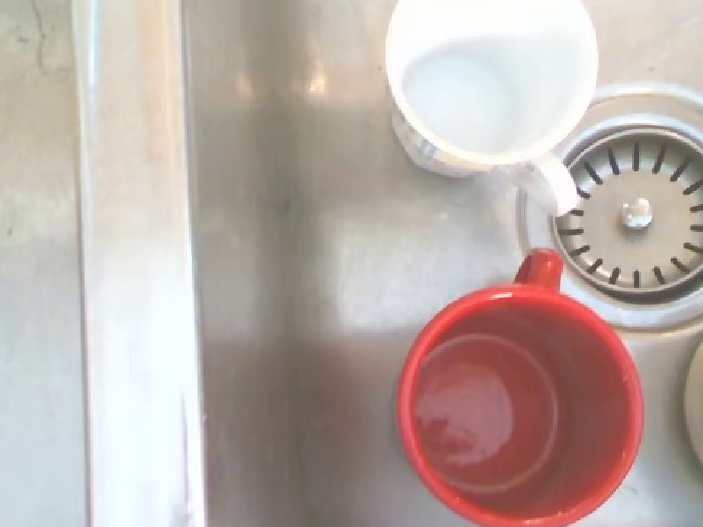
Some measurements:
(1) Quick one: depth of the red mug at 518,407?
Solution: 42 cm
(2) Can you tell how far the white mug at 491,60 is from the camera?
Solution: 41 cm
(3) How far is the white mug at 491,60 to pixel 369,23?
Solution: 7 cm
(4) Find the depth of pixel 295,78.
Solution: 43 cm
(5) Judge whether pixel 609,89 lies more than 70 cm away from the camera.
Solution: No
(6) Please tell me the depth of pixel 683,141 as seen from the camera.
Solution: 43 cm
(7) How far is pixel 340,267 from me, looking through this camera?
Solution: 43 cm
